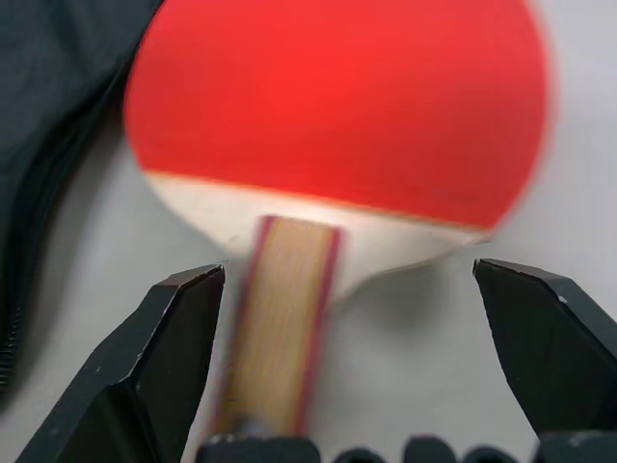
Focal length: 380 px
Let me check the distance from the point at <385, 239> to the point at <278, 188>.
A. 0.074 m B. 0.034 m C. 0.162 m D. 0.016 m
B. 0.034 m

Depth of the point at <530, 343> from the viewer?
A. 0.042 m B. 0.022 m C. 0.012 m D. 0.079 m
D. 0.079 m

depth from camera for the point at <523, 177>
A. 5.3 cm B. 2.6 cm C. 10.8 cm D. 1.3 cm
C. 10.8 cm

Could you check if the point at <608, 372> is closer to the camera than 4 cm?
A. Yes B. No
B. No

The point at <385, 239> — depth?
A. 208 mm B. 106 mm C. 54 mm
B. 106 mm

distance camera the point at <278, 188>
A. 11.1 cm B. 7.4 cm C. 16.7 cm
A. 11.1 cm

